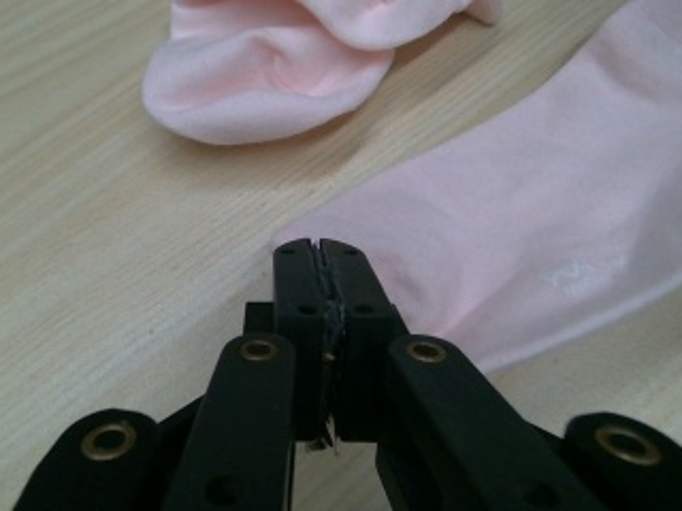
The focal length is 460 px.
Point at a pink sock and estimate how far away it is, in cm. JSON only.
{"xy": [546, 222], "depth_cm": 10.8}
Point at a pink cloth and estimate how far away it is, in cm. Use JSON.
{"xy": [254, 77], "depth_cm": 14.5}
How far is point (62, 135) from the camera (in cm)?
15.7
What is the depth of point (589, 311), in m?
0.104
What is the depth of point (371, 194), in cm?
12.3
